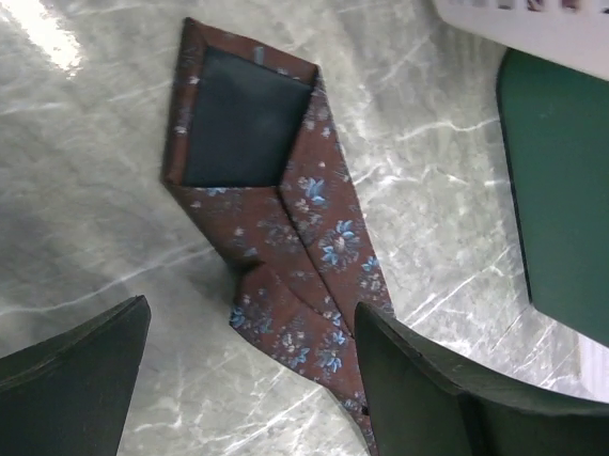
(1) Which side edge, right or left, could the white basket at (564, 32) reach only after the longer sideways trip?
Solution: Left.
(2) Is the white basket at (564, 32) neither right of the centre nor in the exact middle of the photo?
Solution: No.
